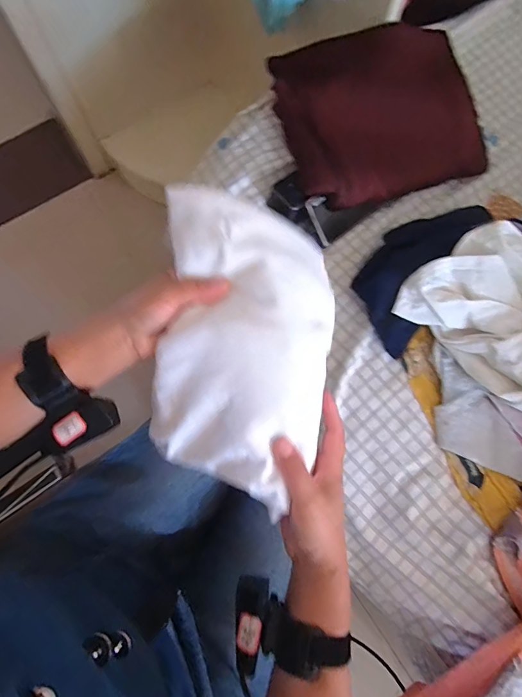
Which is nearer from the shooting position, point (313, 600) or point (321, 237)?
point (313, 600)

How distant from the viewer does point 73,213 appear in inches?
50.36

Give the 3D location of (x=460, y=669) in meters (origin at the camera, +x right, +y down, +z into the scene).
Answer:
(0.226, 0.363, 0.444)

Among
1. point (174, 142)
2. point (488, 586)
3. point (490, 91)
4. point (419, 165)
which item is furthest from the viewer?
point (174, 142)

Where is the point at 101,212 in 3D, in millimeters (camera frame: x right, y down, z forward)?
(-536, -458, 1318)

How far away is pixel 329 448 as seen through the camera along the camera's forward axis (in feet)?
1.197

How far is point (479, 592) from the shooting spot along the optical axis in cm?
47.0

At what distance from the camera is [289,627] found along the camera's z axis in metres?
0.327

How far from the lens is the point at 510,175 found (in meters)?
0.629

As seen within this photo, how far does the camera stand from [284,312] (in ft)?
1.115

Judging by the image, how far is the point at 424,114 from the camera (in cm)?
52.1

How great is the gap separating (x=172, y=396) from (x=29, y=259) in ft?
4.022

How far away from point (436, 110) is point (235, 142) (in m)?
0.291

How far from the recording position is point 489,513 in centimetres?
49.5

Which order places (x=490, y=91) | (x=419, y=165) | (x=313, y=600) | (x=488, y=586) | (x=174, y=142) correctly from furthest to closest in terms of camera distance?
(x=174, y=142) > (x=490, y=91) > (x=419, y=165) > (x=488, y=586) > (x=313, y=600)

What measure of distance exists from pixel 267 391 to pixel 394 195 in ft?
1.390

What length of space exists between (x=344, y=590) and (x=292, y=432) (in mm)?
136

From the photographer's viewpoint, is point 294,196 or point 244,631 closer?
point 244,631

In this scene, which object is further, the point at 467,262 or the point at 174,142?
the point at 174,142

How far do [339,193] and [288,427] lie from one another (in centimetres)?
37.1

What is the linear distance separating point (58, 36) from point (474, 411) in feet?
4.423

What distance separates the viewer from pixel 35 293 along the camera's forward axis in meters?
1.387

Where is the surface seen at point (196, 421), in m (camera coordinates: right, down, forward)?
(-0.059, 0.066, 0.358)
